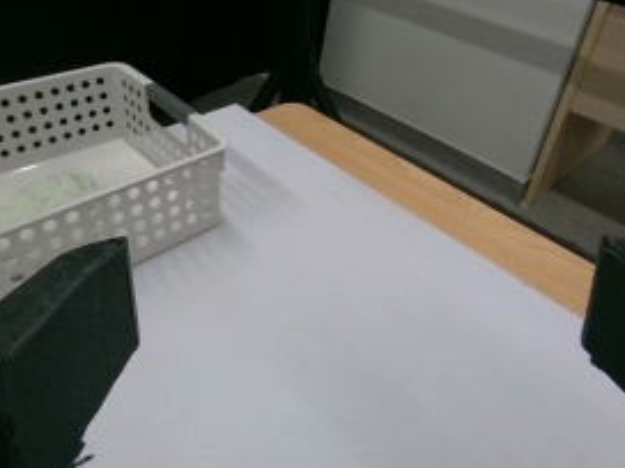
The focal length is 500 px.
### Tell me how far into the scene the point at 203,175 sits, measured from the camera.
39 centimeters, roughly.

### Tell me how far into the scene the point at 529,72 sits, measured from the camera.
131 centimeters, roughly.

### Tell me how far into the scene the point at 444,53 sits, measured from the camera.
147 centimeters, roughly.

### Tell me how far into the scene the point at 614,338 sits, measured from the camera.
9 centimeters, roughly.

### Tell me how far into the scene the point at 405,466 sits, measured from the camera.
29 centimeters, roughly.

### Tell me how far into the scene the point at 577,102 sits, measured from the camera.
130 centimeters, roughly.

